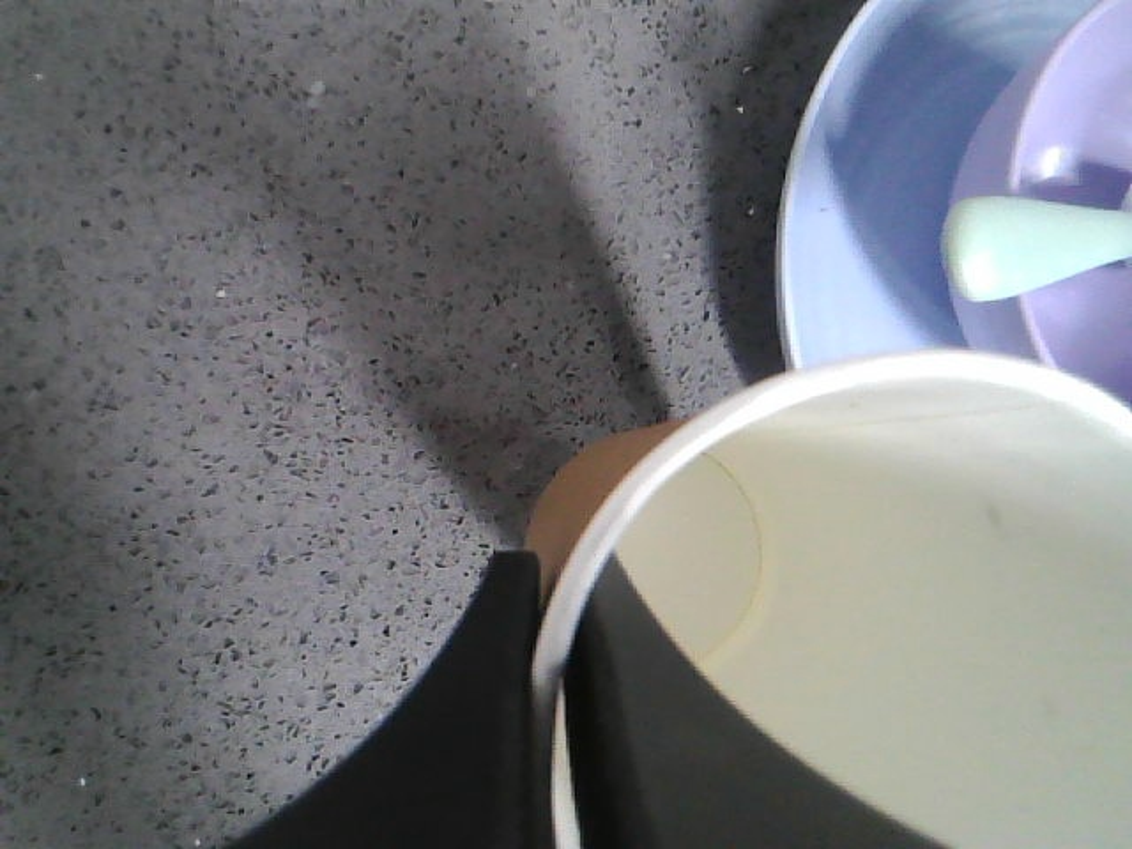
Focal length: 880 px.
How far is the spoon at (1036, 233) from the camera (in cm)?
18.2
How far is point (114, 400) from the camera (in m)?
0.218
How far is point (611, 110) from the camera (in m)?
0.245
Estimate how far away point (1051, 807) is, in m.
0.119
